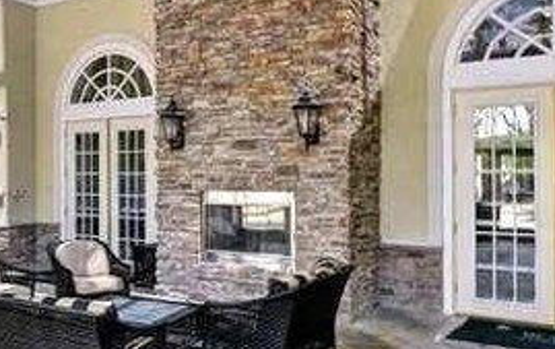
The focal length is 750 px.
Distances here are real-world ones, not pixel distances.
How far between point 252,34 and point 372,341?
322 cm

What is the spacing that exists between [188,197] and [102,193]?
221cm

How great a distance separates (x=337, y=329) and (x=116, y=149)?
4.20 metres

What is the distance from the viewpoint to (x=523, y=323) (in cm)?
736

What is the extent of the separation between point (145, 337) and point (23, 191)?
20.7ft

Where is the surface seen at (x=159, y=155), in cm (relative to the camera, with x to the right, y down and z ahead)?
(-134, -21, 836)

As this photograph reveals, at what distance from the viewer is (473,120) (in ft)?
24.9

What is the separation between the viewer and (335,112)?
733 centimetres

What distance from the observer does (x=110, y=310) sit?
4078 mm

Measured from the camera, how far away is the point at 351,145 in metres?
7.37

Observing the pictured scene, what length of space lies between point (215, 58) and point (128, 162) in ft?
7.96

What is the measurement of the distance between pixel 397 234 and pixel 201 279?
6.88 ft

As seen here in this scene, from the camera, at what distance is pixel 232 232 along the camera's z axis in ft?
26.4

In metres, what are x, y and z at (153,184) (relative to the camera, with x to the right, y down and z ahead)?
(-1.59, 0.13, 9.45)

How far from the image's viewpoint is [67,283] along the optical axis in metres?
7.10

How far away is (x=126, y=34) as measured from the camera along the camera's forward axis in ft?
31.2

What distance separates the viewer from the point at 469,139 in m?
7.61

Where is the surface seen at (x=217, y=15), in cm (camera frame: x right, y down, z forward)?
(-65, -170, 792)
